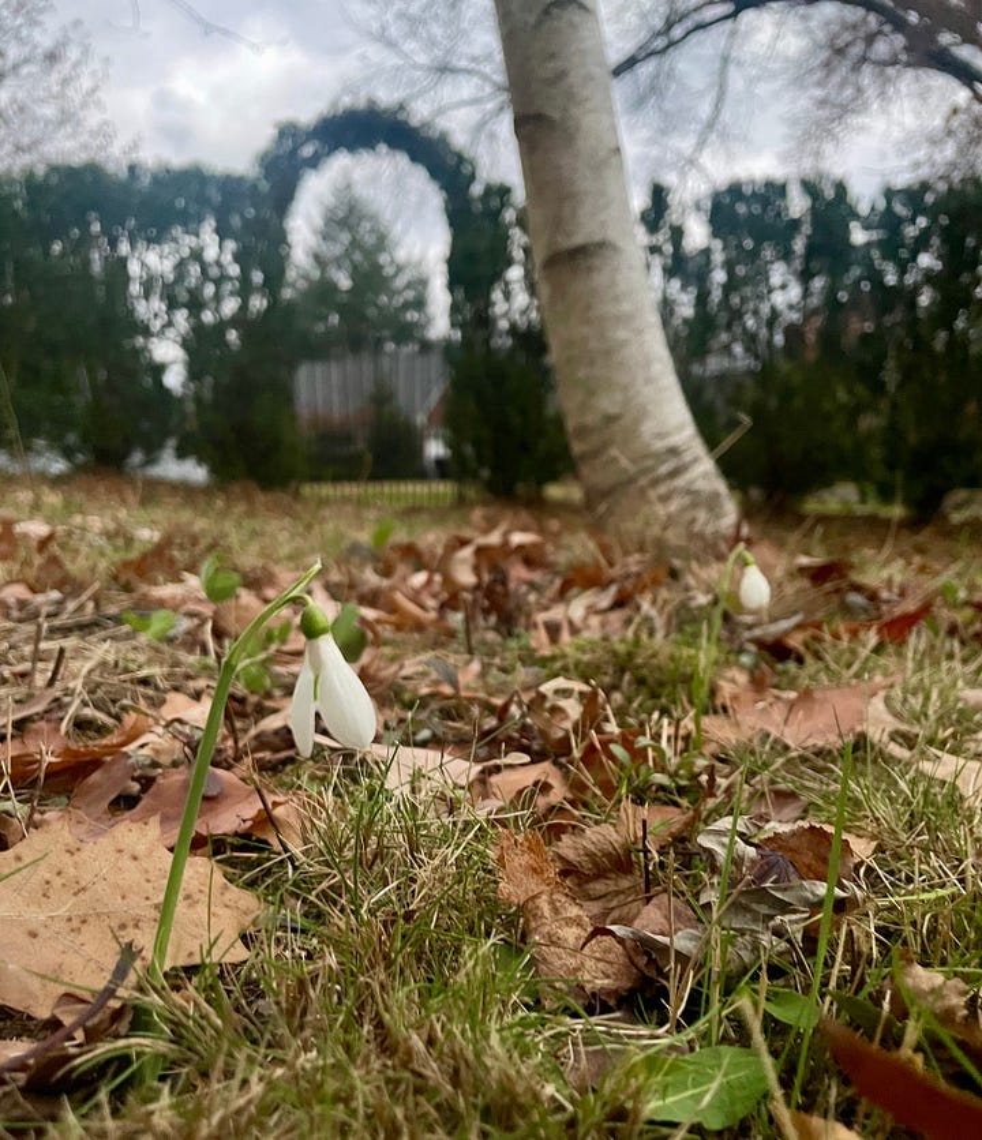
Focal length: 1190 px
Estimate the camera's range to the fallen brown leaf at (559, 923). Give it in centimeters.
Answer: I'd say 23.6 centimeters.
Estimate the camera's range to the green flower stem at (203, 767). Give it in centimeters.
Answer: I'd say 21.6 centimeters.
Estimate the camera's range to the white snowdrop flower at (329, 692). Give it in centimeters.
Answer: I'd say 24.1 centimeters.
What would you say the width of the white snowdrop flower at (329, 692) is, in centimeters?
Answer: 1.5 centimeters
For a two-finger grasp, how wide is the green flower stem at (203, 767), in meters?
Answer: Looks like 0.003 meters.
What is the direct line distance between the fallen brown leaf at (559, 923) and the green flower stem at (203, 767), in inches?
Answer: It comes to 3.0 inches.
